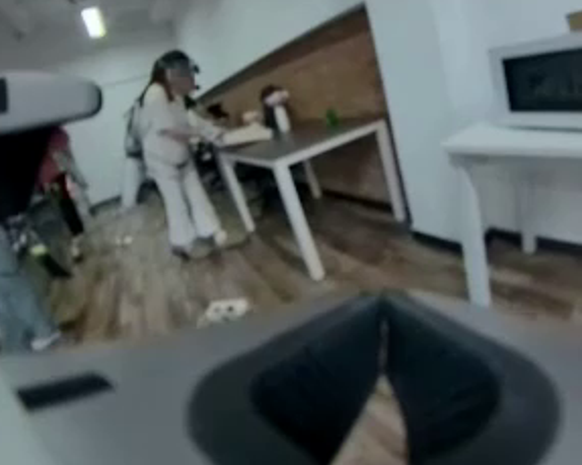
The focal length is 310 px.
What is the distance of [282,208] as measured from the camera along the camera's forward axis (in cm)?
303.9

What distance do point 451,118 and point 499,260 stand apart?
76.4cm

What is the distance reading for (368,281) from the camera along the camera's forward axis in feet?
5.305

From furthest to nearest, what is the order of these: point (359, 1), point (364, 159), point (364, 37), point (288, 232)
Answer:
point (288, 232) → point (364, 159) → point (364, 37) → point (359, 1)

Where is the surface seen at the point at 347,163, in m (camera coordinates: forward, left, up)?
(2.362, -0.440, 0.540)

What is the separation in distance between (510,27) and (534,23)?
10.7cm

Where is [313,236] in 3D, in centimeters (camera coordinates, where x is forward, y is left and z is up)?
(229.5, -16.0, -3.2)

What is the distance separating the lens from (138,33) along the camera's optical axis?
534.3 cm

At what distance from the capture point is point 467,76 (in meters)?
1.061

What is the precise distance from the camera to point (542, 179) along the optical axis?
40.30 inches

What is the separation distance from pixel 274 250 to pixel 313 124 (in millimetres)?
960

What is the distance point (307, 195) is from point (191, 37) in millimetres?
3607

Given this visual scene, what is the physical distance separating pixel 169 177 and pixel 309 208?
1191mm

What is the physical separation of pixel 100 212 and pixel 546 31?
6.514 metres

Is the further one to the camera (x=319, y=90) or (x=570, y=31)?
(x=319, y=90)

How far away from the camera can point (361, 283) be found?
1631 mm

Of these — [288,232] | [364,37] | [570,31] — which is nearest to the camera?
[570,31]

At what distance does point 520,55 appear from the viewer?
0.537 metres

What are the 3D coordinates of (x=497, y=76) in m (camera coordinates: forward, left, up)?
(0.634, -0.567, 0.417)

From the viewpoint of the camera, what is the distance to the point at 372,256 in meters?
1.802

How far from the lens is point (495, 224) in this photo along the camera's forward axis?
4.533 ft

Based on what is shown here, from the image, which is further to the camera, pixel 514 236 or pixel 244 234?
pixel 244 234
